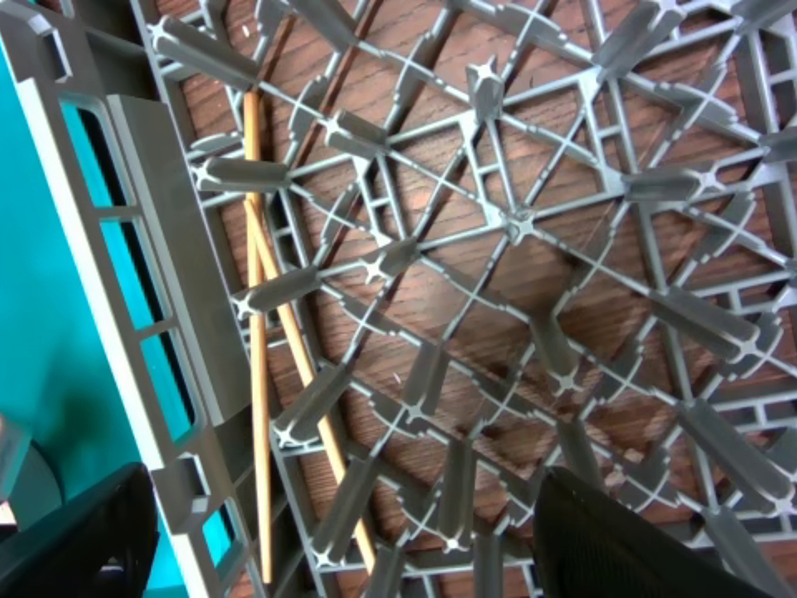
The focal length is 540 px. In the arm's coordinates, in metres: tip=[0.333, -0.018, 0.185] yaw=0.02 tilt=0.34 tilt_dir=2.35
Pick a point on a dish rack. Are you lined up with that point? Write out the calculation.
Dish rack: at (563, 249)
Where the gripper would land: (432, 300)
Error right in the picture ≈ 0.061 m
Error up in the picture ≈ 0.029 m
Picture right, in the arm's axes = (cos(yaw), sin(yaw)) = (cos(0.02), sin(0.02)) = (1.000, 0.020)
Picture up, in the arm's axes = (-sin(yaw), cos(yaw)) = (-0.020, 1.000)
Move = error right · picture right + error up · picture up = 0.061 · (1.000, 0.020) + 0.029 · (-0.020, 1.000) = (0.060, 0.030) m
Target = tip + move = (0.333, -0.018) + (0.060, 0.030) = (0.393, 0.012) m
Distance to move = √(0.060² + 0.030²) = 0.067 m
Lined up (within 0.02 m)? 0.067 ≥ 0.02, so no
